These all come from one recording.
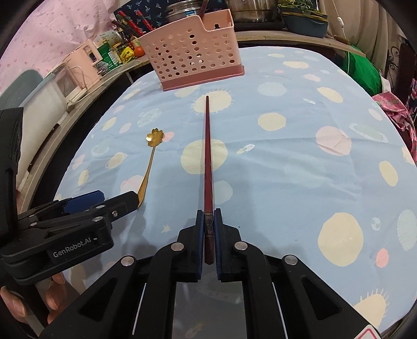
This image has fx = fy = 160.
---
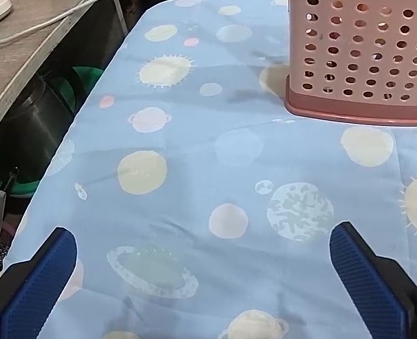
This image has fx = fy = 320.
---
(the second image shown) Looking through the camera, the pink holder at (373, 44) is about 0.219 metres away.
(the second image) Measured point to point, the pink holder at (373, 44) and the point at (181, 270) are 0.228 metres apart.
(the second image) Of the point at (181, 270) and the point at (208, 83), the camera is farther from the point at (208, 83).
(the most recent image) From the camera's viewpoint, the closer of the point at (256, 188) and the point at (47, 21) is the point at (256, 188).
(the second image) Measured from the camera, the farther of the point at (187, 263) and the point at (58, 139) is the point at (58, 139).
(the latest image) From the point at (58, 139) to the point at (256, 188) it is 0.446 metres.
